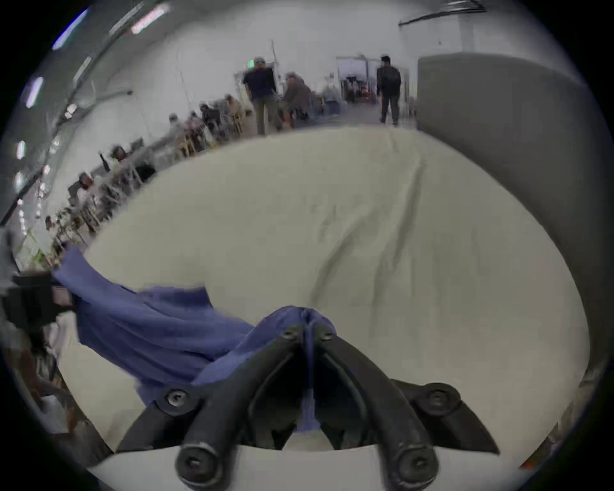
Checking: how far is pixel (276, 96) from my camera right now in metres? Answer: It's 2.76 meters away.
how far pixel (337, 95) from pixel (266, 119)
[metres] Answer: My estimate is 3.36 meters.
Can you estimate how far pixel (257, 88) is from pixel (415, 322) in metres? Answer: Approximately 3.74 meters.
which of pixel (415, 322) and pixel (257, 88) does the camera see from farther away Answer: I think pixel (257, 88).
